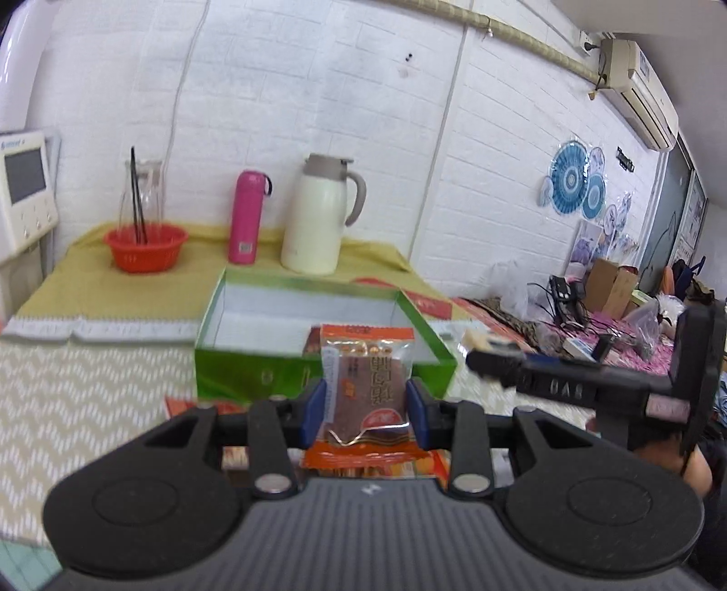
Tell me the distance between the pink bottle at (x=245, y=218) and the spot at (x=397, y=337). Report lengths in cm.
60.2 cm
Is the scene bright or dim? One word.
Bright
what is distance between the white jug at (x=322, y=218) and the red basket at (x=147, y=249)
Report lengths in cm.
36.5 cm
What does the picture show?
A black gripper holds a clear packet with orange edges in front of a green and white box on a cluttered table, with a jug and a bottle behind it against a white brick wall.
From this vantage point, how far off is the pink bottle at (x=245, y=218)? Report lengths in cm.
66.2 cm
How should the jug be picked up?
Grasp it by its side handle and keep it upright.
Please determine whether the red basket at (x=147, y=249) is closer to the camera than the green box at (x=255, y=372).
no
